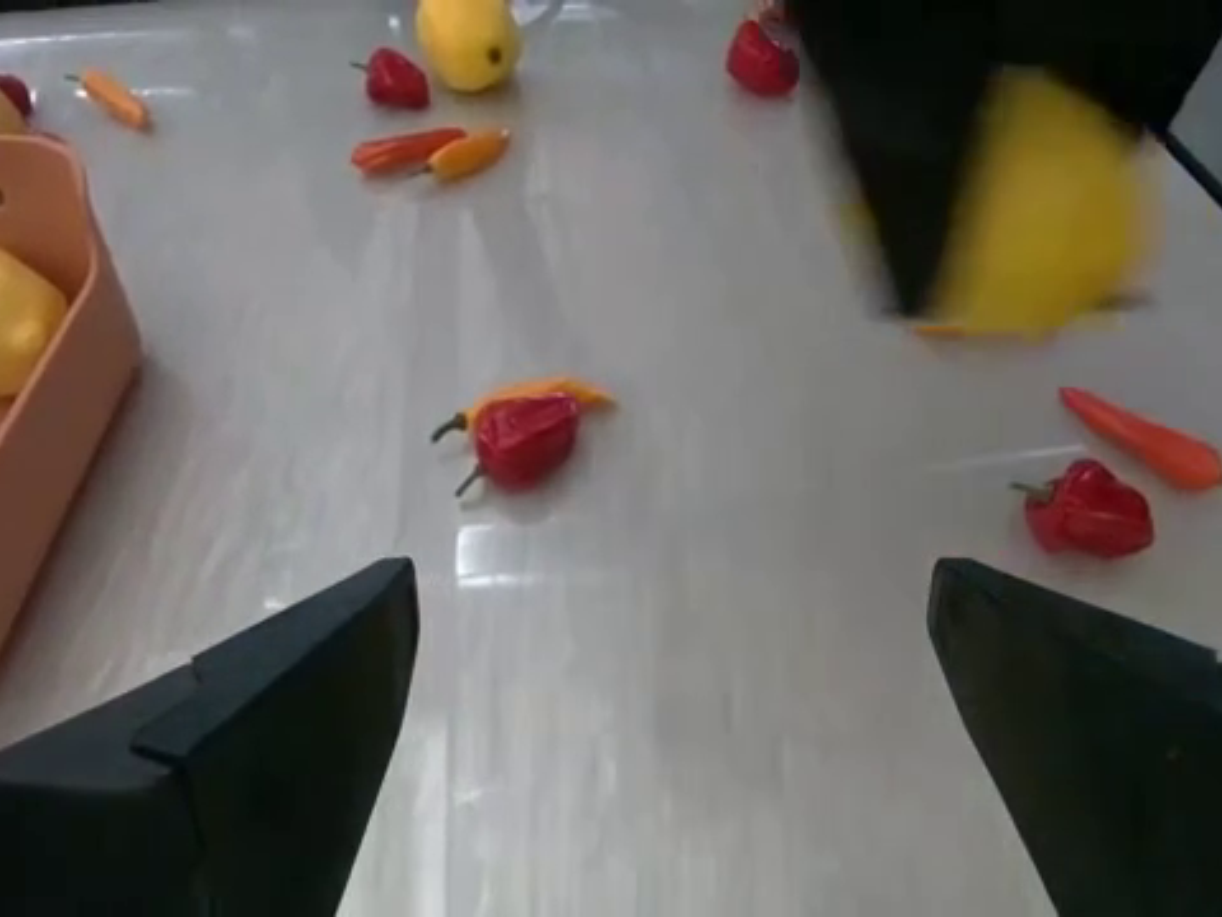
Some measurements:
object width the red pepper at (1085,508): 3.1cm.
